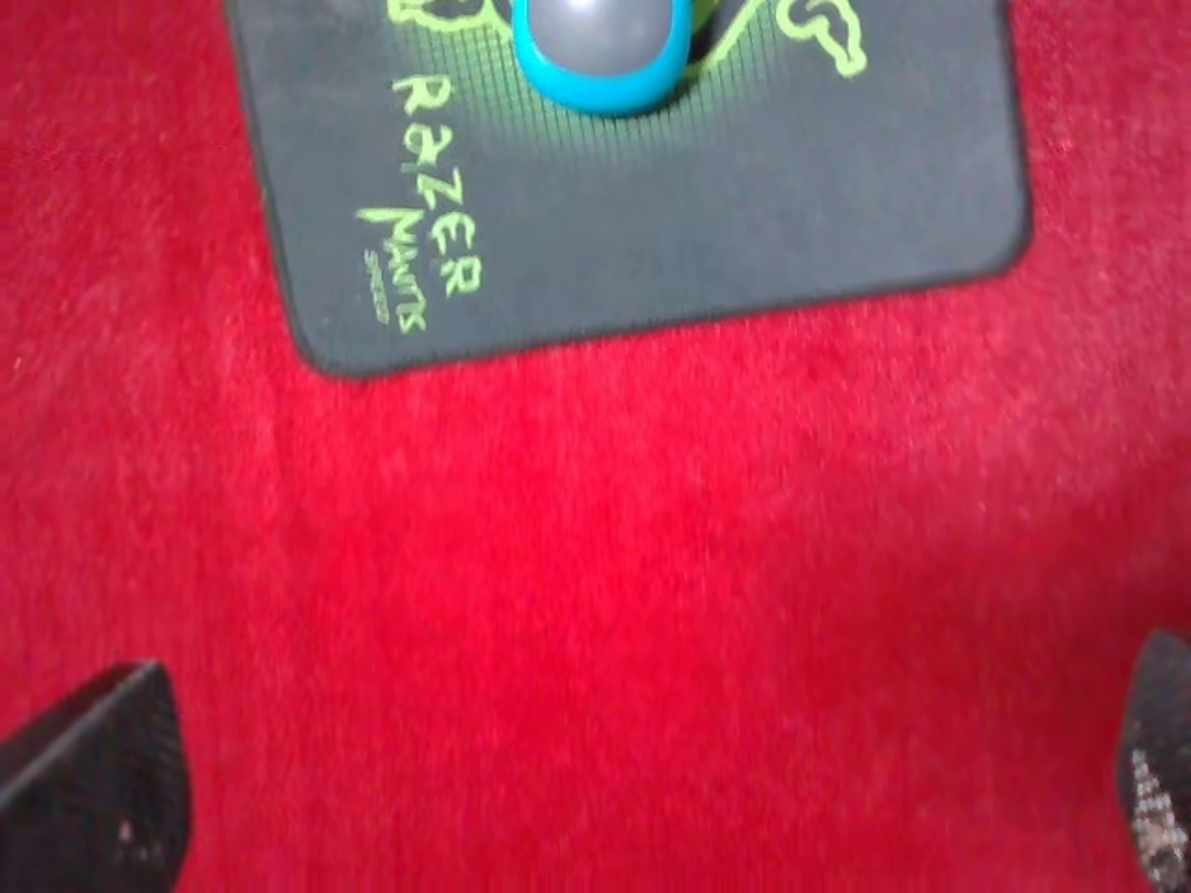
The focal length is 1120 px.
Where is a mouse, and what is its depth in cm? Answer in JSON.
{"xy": [602, 56], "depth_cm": 33.8}
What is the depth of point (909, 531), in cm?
38.2
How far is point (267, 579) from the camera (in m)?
0.392
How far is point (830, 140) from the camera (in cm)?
36.6
